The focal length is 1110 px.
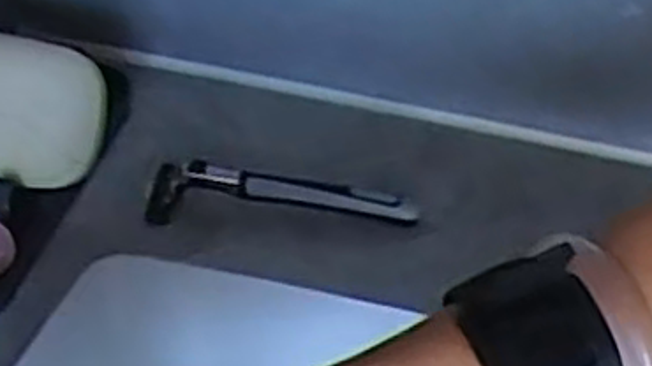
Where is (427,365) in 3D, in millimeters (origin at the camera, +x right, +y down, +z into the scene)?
(26, 47, 284)

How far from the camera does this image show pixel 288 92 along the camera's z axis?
0.59 m

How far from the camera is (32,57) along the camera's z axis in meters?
0.47

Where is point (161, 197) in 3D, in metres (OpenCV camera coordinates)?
(-0.076, 0.007, 0.513)

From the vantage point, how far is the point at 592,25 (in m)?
0.56

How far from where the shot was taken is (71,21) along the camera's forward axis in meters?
0.61

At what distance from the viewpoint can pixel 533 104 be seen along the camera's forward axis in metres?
0.57

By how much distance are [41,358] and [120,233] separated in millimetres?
65

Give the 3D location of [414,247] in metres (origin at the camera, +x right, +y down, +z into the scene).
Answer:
(0.040, 0.029, 0.501)

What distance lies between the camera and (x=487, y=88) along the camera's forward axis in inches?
22.58

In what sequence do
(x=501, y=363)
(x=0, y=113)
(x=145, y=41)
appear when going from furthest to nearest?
(x=145, y=41) → (x=0, y=113) → (x=501, y=363)

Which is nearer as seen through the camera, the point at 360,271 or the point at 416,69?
the point at 360,271

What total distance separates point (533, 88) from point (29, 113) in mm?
256

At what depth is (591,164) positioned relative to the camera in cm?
57.2

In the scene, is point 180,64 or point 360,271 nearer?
point 360,271

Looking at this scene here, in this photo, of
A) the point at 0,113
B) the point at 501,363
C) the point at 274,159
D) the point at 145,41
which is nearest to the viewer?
the point at 501,363

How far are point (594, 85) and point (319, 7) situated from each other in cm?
14.8

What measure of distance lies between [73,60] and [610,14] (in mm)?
264

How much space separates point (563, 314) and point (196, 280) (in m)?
0.23

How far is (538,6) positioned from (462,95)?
6.0cm

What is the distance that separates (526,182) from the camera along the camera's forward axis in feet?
1.82

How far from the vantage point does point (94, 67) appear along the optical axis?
480 millimetres
